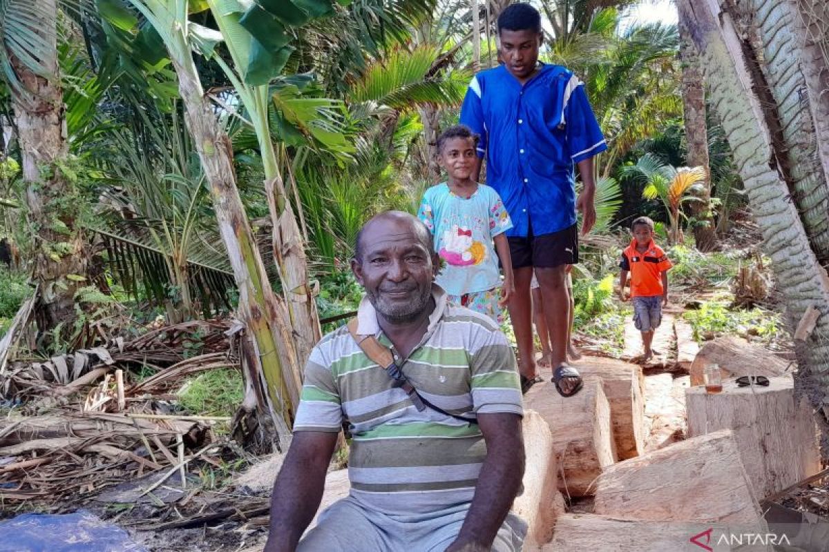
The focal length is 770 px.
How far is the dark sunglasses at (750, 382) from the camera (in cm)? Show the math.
Endpoints: (735, 381), (769, 380)
Physical size ~ 19.3 cm
Size in pixels = sqrt((769 - 735)**2 + (381 - 380)**2) = 34 px
Distance from the camera = focal length * physical size / size in pixels = 770 * 19.3 / 34 = 437.1 cm
